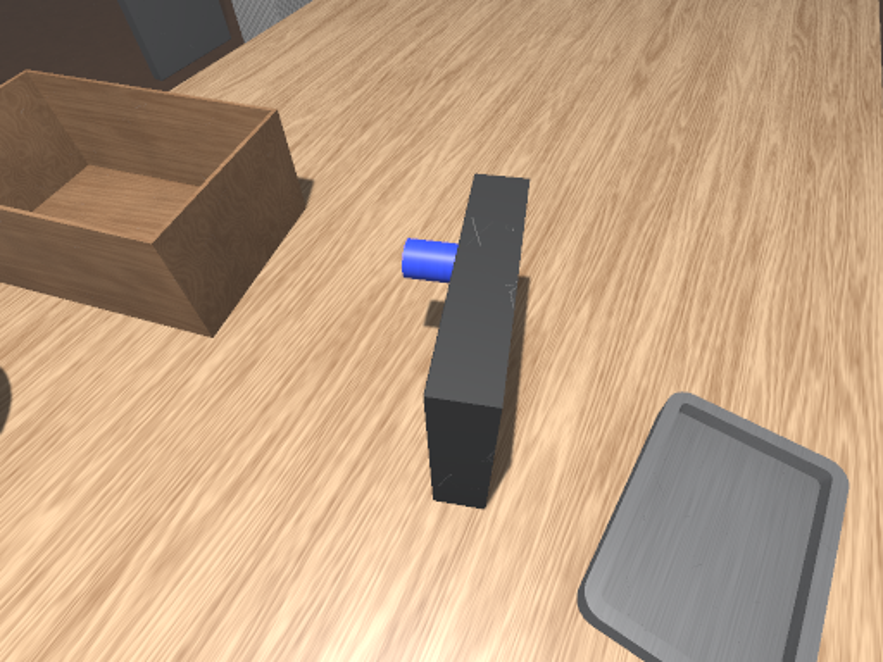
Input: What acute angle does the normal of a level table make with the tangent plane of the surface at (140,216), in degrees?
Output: 90°.
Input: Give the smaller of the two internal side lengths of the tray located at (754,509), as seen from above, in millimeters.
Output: 75 mm.
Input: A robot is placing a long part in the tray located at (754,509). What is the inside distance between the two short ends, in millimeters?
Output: 116 mm.
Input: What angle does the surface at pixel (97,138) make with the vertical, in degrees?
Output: 0°.
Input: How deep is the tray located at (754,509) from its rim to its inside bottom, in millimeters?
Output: 11 mm.
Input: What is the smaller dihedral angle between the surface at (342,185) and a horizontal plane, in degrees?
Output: 0°.
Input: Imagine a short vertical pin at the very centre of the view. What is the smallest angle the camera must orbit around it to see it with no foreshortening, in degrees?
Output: 53°.
